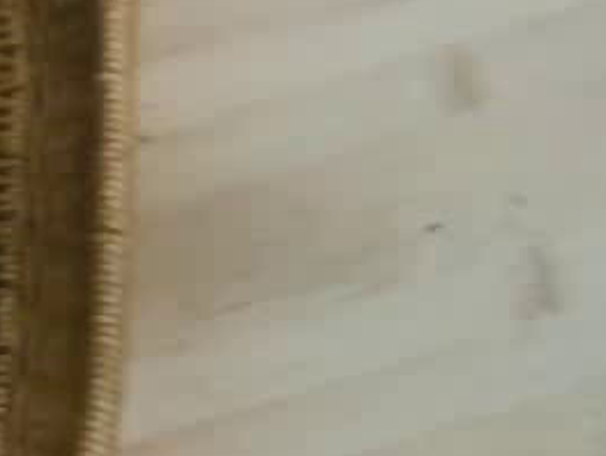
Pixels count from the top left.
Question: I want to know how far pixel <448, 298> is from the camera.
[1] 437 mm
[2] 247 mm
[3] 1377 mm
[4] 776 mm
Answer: [1]

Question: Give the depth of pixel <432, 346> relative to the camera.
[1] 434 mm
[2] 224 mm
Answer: [1]

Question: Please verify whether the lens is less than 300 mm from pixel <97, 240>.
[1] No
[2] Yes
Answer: [1]

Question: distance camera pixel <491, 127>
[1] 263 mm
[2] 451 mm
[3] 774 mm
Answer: [2]

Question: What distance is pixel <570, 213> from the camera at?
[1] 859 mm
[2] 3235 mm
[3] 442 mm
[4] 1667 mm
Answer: [3]

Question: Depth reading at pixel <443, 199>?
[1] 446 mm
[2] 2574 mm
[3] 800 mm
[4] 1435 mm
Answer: [1]

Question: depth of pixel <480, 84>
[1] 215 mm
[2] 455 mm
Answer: [2]

